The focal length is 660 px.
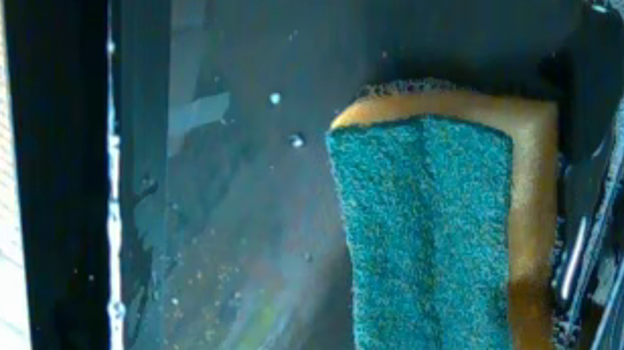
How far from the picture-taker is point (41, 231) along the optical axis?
23.9 cm

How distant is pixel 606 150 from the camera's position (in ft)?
0.539

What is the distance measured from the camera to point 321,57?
0.197m

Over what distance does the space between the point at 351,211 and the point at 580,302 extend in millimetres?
66

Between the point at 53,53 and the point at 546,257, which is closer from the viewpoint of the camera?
the point at 546,257

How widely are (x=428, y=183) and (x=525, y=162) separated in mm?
24

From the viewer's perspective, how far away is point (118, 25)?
230 mm

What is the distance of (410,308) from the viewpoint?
0.567ft

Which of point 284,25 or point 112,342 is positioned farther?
point 112,342

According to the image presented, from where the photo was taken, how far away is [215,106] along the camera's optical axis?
22.2 cm

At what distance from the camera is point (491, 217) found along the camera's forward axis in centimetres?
15.4

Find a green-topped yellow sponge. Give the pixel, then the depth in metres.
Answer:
[428,270], 0.167 metres

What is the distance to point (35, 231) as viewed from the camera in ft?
0.774

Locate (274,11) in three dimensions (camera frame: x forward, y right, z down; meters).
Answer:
(0.200, -0.011, -0.050)

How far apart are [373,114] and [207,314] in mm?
125

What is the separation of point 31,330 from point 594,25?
8.68 inches

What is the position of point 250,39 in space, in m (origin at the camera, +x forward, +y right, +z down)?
(0.207, -0.019, -0.043)
